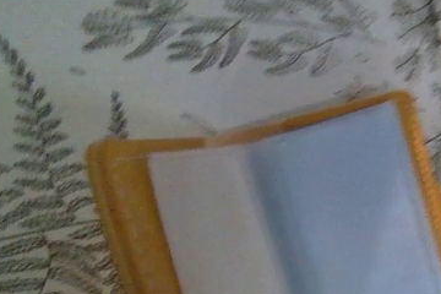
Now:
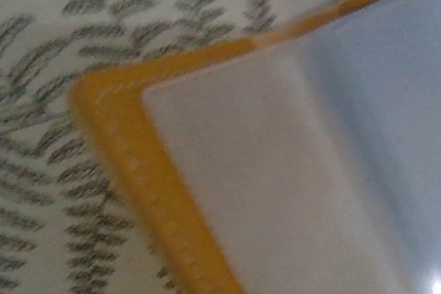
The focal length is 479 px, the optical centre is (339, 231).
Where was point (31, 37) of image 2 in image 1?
out of view
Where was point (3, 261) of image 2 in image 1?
out of view
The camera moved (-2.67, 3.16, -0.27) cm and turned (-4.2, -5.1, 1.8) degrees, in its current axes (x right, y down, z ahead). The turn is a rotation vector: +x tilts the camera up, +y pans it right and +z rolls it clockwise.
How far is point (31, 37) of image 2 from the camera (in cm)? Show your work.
Same point in image 1: out of view, so can't triangulate
Depth by eye ≈ 10.5 cm
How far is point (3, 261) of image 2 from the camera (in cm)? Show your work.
Same point in image 1: out of view, so can't triangulate
Depth by eye ≈ 10.1 cm
